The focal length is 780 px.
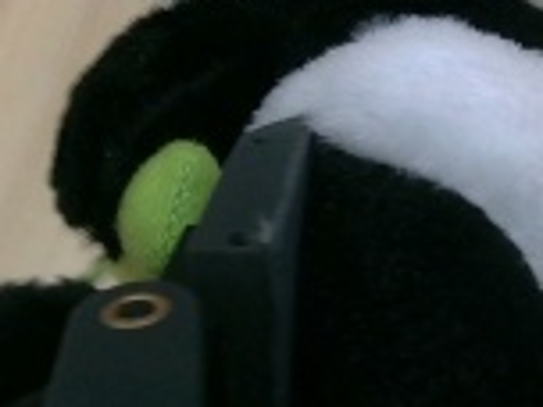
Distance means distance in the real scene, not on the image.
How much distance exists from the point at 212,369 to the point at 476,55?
0.070 meters

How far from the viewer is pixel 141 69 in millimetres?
130

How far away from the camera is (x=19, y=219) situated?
0.272m

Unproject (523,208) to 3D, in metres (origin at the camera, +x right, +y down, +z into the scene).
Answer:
(0.029, 0.001, 0.087)

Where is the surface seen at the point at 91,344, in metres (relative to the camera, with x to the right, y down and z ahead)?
(-0.014, 0.011, 0.067)

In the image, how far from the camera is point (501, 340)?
81 mm

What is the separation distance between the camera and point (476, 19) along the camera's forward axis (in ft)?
0.402

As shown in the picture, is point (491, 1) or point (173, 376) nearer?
point (173, 376)

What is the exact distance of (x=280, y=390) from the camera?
7.7 cm

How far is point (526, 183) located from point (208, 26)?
64 mm

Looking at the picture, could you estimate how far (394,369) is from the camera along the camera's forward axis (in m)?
0.081

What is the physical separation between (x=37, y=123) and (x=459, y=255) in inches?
8.93

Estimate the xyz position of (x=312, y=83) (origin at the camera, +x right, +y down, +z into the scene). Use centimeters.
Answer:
(0.6, -1.8, 11.3)

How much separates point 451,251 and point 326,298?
0.015 m

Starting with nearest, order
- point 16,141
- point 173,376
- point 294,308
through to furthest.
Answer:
1. point 173,376
2. point 294,308
3. point 16,141

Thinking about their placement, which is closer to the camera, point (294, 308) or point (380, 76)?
point (294, 308)

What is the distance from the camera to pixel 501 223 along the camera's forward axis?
8.7 cm

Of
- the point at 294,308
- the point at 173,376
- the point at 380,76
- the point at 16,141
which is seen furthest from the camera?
the point at 16,141

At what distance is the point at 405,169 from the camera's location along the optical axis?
0.091 meters

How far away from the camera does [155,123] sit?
0.127m
